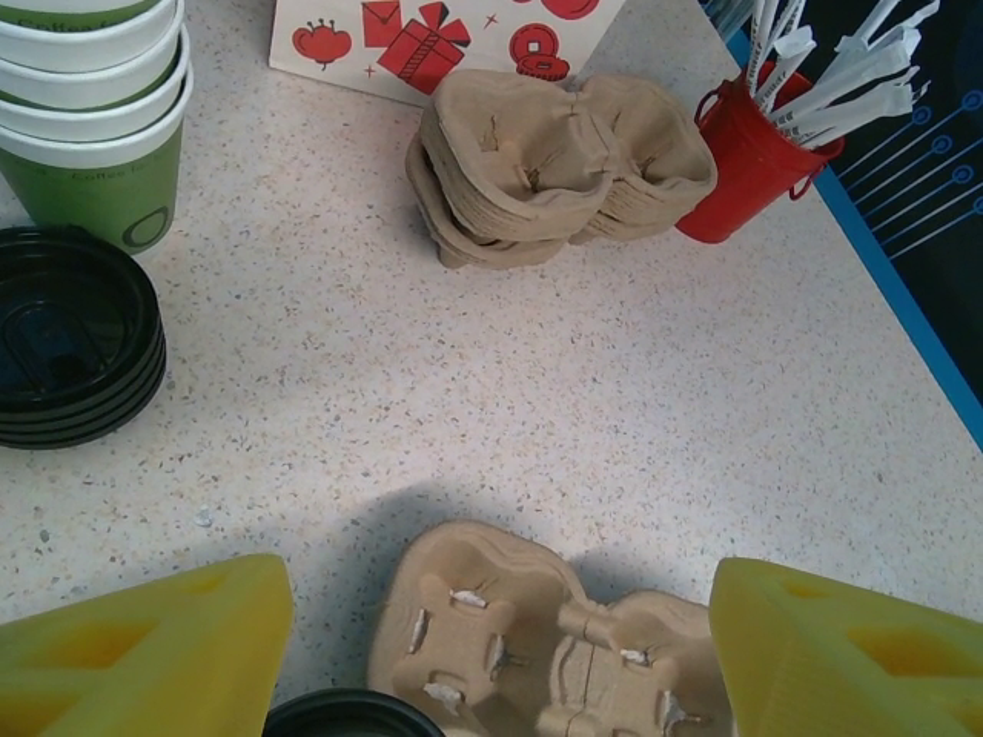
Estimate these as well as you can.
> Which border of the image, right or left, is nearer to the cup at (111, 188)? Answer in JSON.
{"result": "left"}
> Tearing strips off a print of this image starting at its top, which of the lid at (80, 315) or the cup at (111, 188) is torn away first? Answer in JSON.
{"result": "the cup"}
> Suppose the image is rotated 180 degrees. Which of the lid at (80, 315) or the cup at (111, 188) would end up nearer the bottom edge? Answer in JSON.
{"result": "the cup"}
